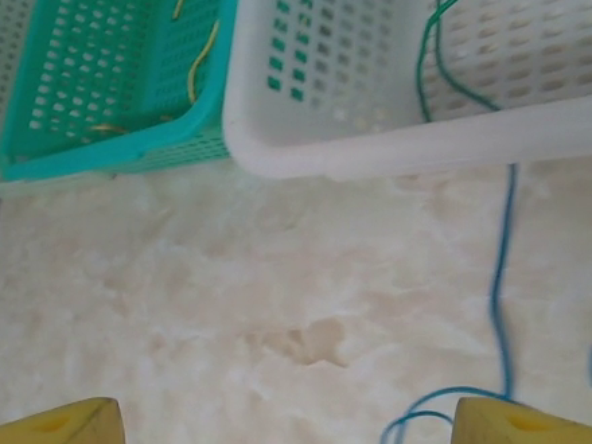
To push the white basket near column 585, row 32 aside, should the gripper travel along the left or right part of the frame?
Right
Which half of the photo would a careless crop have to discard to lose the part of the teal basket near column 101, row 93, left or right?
Left
